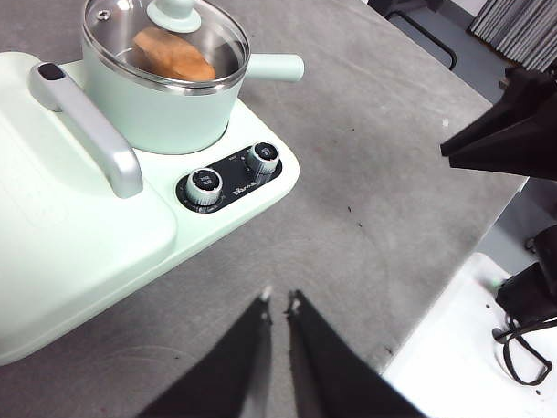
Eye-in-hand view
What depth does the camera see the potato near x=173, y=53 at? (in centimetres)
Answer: 39.4 cm.
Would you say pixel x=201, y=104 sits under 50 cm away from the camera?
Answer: Yes.
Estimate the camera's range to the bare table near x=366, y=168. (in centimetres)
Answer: 60.8 cm.
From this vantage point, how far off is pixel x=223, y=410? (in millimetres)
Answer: 70 mm.
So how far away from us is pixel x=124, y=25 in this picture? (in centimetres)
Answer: 39.6 cm.
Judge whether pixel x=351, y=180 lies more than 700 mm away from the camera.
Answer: No.
